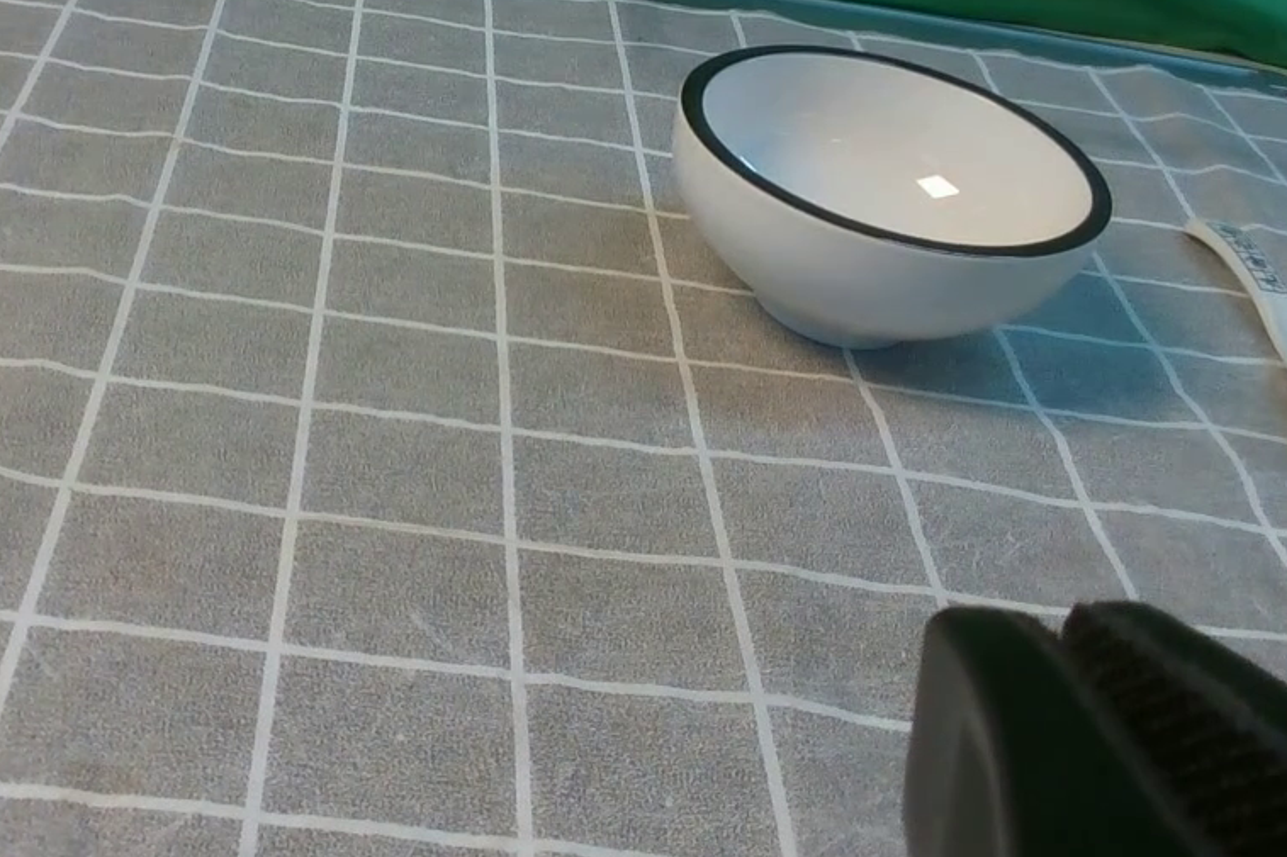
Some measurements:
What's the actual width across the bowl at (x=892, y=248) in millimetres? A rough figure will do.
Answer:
104 mm
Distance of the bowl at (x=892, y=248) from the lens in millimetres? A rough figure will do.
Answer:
363 mm
